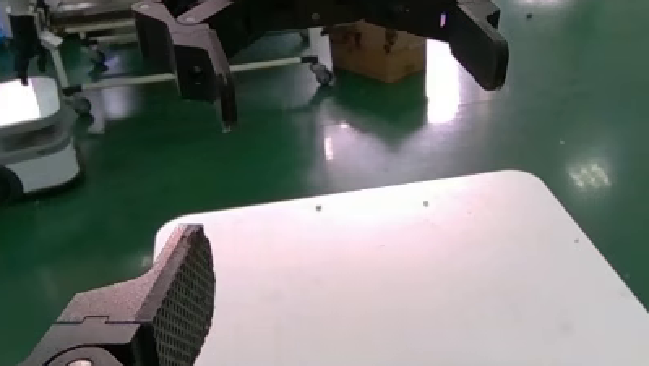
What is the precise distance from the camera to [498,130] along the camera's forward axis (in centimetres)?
238.2

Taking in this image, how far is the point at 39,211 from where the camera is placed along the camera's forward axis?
225.2 centimetres

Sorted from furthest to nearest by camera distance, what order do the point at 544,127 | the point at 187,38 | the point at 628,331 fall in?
the point at 544,127, the point at 628,331, the point at 187,38

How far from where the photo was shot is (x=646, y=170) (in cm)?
208.3

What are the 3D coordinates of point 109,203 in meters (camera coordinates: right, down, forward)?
(-0.658, 0.065, 2.253)

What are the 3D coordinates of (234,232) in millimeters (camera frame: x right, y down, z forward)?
(-121, 69, 987)

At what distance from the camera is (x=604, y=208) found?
76.68 inches

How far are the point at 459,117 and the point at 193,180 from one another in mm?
939

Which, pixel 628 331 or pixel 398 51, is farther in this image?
pixel 398 51

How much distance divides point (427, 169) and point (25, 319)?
1208mm

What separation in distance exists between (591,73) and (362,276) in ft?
6.961

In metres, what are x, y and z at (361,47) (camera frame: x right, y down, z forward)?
(0.154, -0.549, 2.896)

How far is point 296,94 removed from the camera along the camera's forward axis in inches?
109.88

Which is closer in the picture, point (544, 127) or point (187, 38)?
point (187, 38)

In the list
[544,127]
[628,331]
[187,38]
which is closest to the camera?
[187,38]

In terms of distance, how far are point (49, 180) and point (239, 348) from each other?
1754mm

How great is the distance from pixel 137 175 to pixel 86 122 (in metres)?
0.525

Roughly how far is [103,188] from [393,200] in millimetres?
1542

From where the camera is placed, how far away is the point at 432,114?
254.2 centimetres

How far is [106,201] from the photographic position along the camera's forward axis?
7.436 feet

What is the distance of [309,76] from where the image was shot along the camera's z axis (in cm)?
294.0

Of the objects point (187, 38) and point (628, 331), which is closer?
point (187, 38)

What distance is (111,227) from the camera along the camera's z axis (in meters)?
2.132
